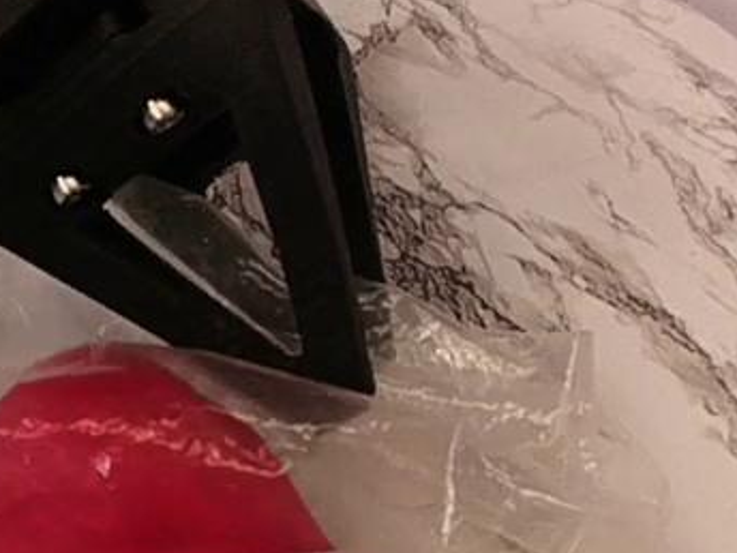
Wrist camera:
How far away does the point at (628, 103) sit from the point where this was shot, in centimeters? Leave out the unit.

33

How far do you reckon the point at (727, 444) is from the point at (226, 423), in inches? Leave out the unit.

6

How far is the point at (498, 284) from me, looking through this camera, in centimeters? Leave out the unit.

24

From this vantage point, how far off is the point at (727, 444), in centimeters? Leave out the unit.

21

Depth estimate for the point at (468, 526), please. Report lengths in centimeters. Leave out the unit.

17

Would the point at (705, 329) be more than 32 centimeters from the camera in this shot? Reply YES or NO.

NO

